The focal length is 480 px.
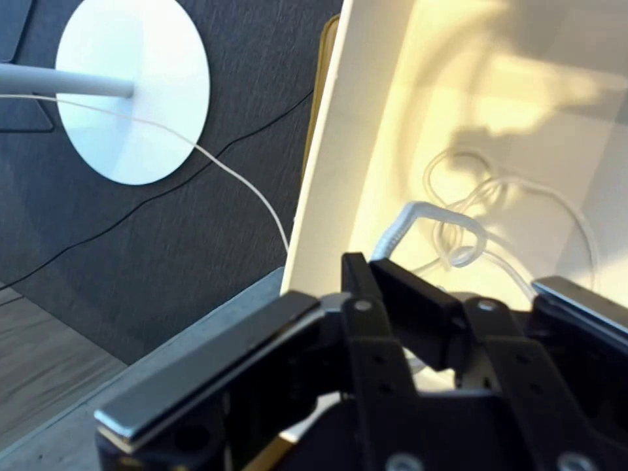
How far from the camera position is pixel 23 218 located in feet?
5.538

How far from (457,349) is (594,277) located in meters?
0.371

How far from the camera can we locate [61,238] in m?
1.639

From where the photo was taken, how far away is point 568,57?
412 millimetres

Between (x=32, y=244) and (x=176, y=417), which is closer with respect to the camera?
(x=176, y=417)

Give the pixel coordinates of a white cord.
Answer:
[397, 229]

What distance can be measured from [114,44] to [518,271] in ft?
4.471

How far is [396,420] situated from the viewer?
0.080 meters

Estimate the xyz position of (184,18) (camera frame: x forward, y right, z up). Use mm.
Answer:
(1302, -357, 596)

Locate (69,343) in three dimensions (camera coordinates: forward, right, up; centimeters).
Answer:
(161.7, -84.6, -37.4)

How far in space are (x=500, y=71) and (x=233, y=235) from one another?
1.054 m

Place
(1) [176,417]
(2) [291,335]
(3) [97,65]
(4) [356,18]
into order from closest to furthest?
(1) [176,417]
(2) [291,335]
(4) [356,18]
(3) [97,65]

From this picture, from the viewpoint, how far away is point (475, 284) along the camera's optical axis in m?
0.475

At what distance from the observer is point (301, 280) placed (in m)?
0.394

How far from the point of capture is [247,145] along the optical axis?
1322mm

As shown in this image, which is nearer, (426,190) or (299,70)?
(426,190)

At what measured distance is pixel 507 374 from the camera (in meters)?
0.093

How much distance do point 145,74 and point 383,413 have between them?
148.3cm
